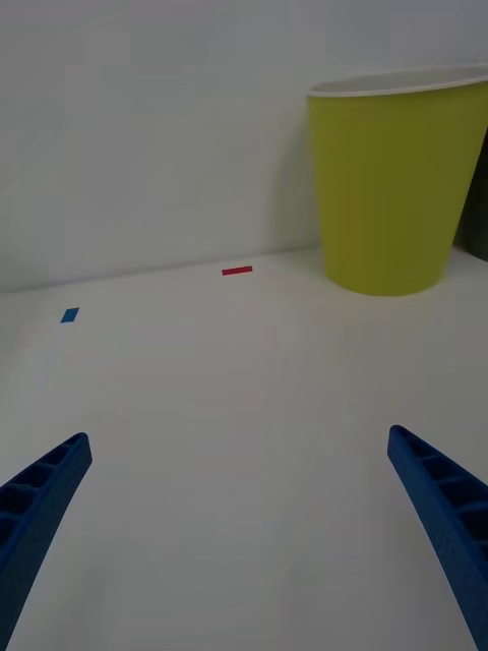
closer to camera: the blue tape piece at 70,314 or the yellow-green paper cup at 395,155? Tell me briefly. The yellow-green paper cup is in front.
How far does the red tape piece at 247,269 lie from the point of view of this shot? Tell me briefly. Its depth is about 23.6 inches.
